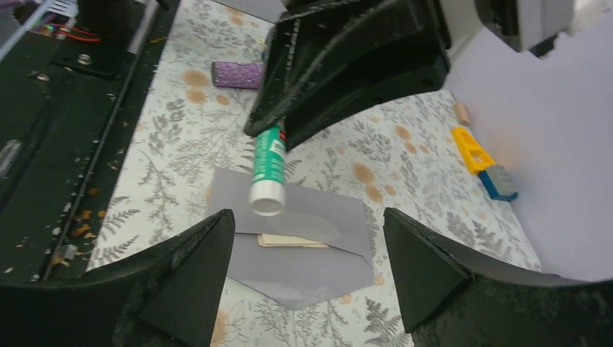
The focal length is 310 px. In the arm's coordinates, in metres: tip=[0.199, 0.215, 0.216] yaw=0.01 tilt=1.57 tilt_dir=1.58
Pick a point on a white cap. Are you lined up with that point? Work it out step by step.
White cap: pixel (266, 201)
Going straight down, the gripper lands at: (222, 325)
Gap right in the image: about -0.016 m (as if seen from straight overhead; perspective puts the point's pixel right of the landing spot)
Gap up in the image: about 0.017 m
Image right, in the arm's axes = (cos(yaw), sin(yaw)) = (cos(0.01), sin(0.01)) = (1.000, 0.010)
Image up, in the arm's axes = (-sin(yaw), cos(yaw)) = (-0.010, 1.000)
Move = gap right * image right + gap up * image up = -0.016 * (1.000, 0.010) + 0.017 * (-0.010, 1.000) = (-0.016, 0.017) m
New position = tip + move = (0.199, 0.215) + (-0.016, 0.017) = (0.183, 0.232) m
Length of the move = sqrt((-0.016)^2 + 0.017^2) = 0.023 m
Lined up (within 0.02 m)? 0.023 >= 0.02, so no
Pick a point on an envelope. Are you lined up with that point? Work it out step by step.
Envelope: pixel (311, 270)
Going straight down, the gripper lands at: (222, 325)
Gap right in the image: about 0.095 m
Gap up in the image: about 0.071 m
Image right, in the arm's axes = (cos(yaw), sin(yaw)) = (cos(0.01), sin(0.01)) = (1.000, 0.010)
Image up, in the arm's axes = (-sin(yaw), cos(yaw)) = (-0.010, 1.000)
Move = gap right * image right + gap up * image up = 0.095 * (1.000, 0.010) + 0.071 * (-0.010, 1.000) = (0.094, 0.072) m
New position = tip + move = (0.199, 0.215) + (0.094, 0.072) = (0.293, 0.287) m
Length of the move = sqrt(0.094^2 + 0.072^2) = 0.118 m
Lined up (within 0.02 m)? 0.118 >= 0.02, so no
